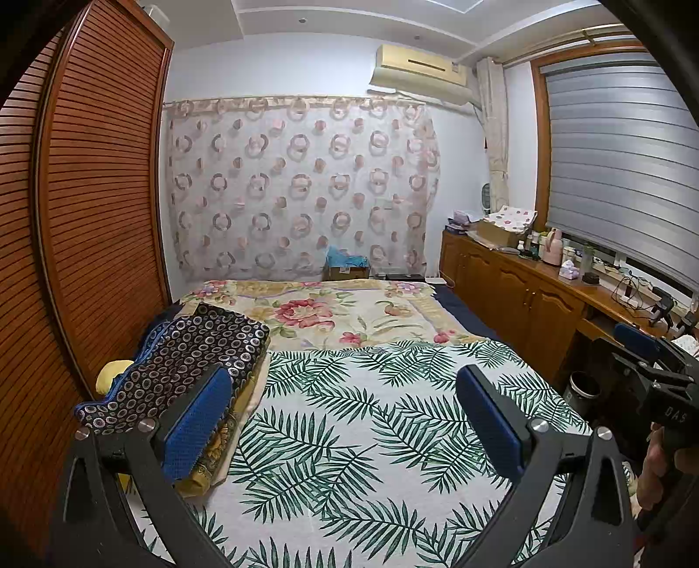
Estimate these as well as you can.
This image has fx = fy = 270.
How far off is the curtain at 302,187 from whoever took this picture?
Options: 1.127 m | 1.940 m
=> 1.940 m
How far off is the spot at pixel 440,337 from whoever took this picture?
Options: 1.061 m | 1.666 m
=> 1.061 m
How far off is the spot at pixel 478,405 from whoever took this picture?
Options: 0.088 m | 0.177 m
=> 0.088 m
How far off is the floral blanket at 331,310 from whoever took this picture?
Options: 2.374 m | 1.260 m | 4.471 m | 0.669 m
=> 1.260 m
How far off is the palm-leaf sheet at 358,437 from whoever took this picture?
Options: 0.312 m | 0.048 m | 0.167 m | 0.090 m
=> 0.312 m
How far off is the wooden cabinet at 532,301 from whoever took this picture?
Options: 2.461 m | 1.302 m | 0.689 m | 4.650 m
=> 1.302 m
